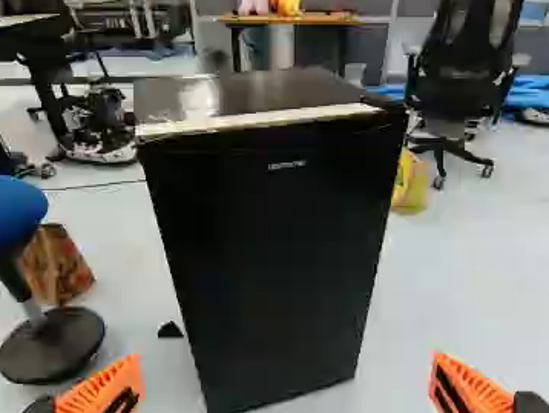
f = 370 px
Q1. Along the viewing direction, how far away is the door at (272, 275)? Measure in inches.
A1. About 29.0 inches

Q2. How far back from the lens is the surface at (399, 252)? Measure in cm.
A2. About 160.0 centimetres

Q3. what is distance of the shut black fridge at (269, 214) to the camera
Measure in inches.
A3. About 26.3 inches

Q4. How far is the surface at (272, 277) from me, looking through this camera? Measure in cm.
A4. About 73.8 centimetres

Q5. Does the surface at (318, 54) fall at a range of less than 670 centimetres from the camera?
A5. Yes

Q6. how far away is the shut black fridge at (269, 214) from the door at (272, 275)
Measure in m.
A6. About 0.143 metres

